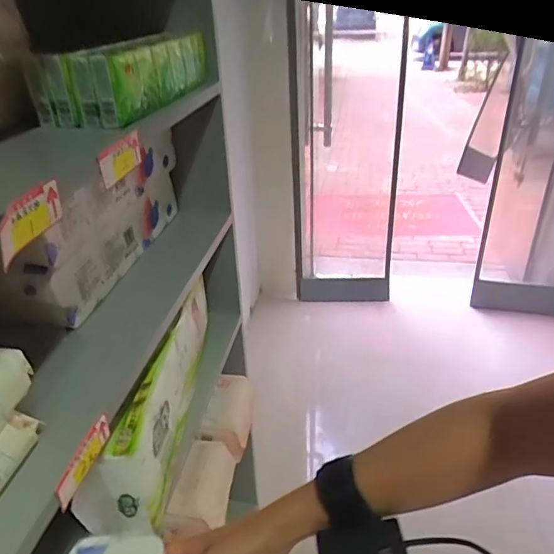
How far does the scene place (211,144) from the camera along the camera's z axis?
85.9 cm

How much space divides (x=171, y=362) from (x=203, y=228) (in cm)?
29.8

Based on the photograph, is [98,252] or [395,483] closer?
[395,483]

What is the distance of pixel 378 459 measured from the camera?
0.422 meters

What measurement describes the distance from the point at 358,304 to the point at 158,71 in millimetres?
2068

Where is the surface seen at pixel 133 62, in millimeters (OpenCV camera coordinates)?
(-168, -251, 569)

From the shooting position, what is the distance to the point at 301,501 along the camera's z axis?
437 mm

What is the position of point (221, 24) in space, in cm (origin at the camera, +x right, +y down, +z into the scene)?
(-29.3, -133.5, 256.9)

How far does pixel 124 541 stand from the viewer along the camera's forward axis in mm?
457

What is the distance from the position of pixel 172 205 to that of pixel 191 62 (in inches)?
10.76

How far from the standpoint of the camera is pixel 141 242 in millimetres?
811

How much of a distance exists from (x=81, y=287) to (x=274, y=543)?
1.278 feet

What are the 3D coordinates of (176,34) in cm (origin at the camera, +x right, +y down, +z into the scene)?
(-15.8, -38.3, 77.0)

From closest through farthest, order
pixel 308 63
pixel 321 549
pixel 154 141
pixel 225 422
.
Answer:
1. pixel 321 549
2. pixel 154 141
3. pixel 225 422
4. pixel 308 63

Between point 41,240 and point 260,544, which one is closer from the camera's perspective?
point 260,544

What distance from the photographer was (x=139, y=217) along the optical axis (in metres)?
0.796

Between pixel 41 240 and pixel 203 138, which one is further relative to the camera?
pixel 203 138

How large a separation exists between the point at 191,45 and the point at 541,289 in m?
2.229

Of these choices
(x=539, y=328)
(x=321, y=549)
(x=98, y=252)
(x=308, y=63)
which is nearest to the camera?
(x=321, y=549)

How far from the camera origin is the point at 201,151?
0.876 m

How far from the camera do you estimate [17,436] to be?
1.421ft

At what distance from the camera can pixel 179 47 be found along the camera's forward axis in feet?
2.394

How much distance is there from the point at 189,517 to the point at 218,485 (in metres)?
0.102
